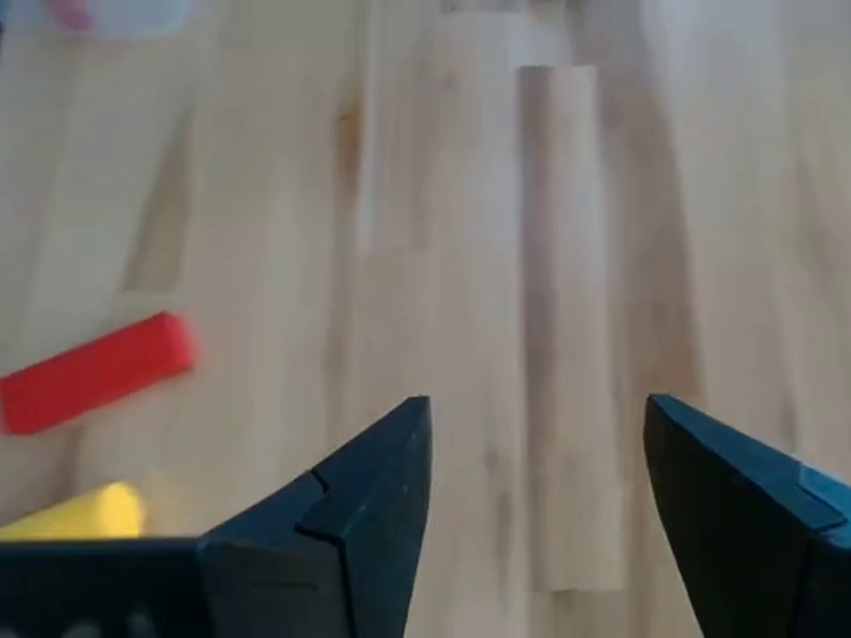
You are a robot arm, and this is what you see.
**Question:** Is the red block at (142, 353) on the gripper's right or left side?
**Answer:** Should be left.

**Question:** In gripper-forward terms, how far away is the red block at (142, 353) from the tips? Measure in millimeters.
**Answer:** Close to 161 mm.

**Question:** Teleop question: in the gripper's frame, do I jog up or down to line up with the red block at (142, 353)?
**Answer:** It's down.

